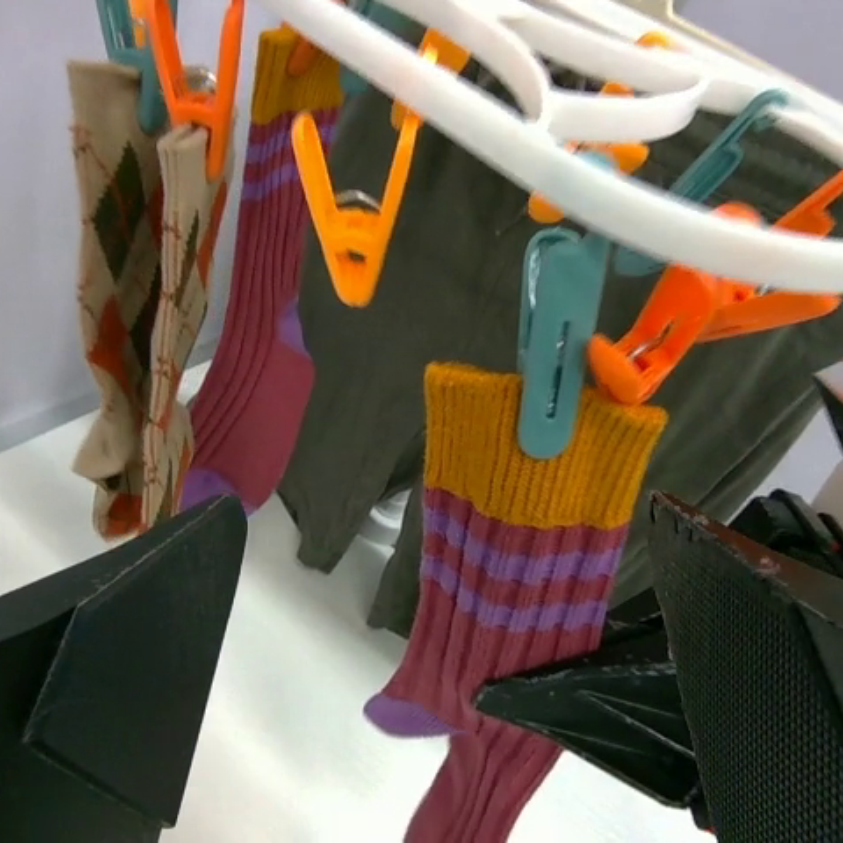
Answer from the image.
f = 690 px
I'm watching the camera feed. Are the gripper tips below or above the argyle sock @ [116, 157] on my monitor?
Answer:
below
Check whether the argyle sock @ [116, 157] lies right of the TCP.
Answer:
no
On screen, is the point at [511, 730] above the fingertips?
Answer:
no
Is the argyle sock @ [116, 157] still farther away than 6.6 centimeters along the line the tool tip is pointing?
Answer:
yes
